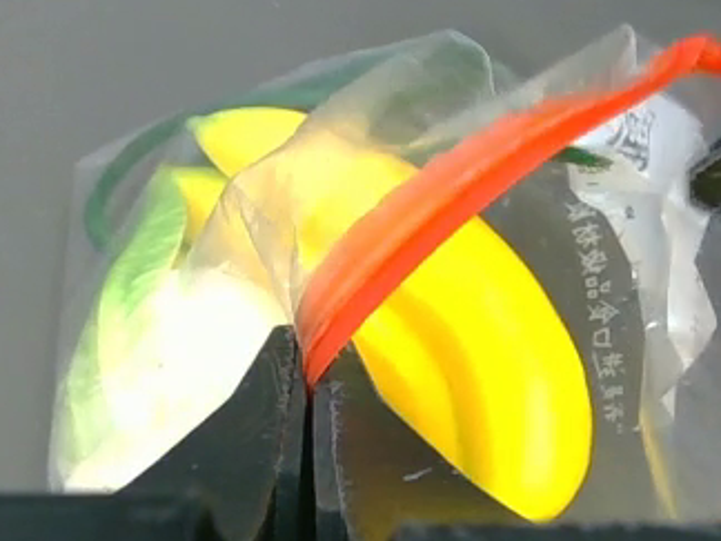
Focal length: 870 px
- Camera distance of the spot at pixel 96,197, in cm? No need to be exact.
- Somewhere near 36cm.
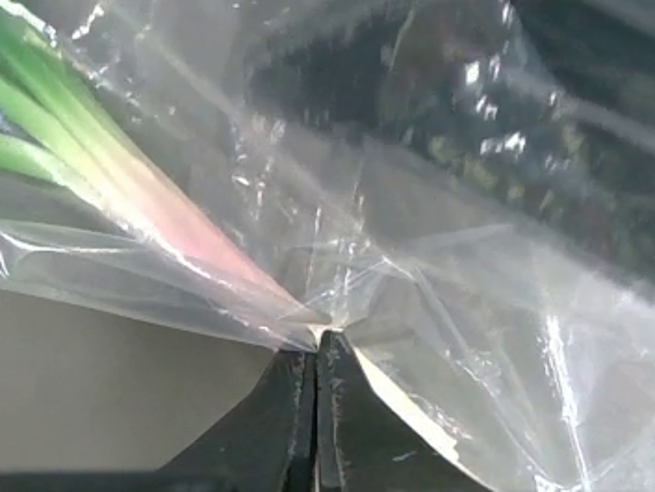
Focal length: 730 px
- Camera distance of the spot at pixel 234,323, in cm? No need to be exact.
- Somewhere near 16cm.
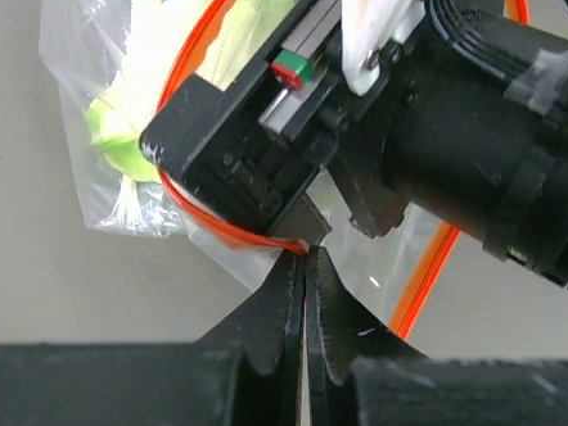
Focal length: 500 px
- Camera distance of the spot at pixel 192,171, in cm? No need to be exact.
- Somewhere near 11cm.
